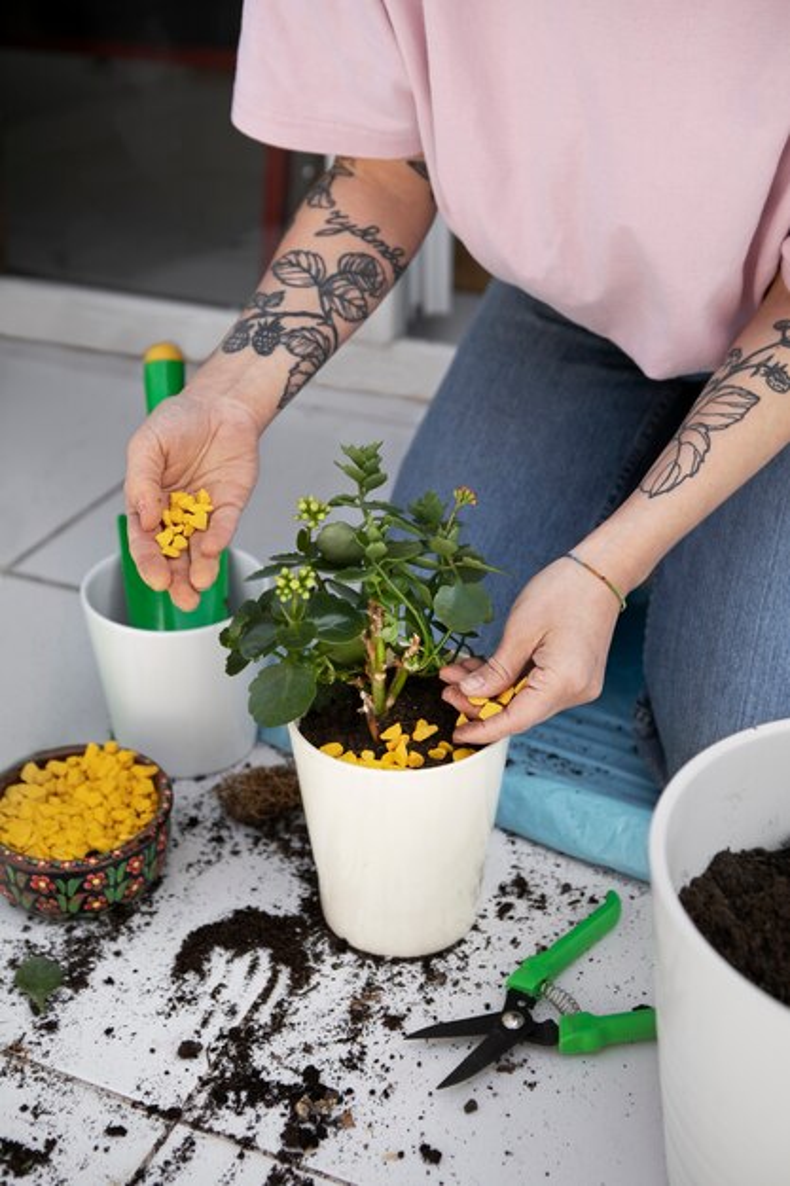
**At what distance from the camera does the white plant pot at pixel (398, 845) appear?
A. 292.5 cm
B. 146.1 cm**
B

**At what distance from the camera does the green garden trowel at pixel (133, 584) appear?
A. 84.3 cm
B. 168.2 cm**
B

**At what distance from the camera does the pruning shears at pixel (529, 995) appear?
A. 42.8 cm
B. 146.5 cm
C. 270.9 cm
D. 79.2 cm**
B

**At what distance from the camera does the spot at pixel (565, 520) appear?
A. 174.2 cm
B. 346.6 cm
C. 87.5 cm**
A

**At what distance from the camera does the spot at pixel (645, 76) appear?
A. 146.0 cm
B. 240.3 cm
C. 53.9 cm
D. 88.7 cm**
A

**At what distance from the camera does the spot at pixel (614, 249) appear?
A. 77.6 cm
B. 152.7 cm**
B

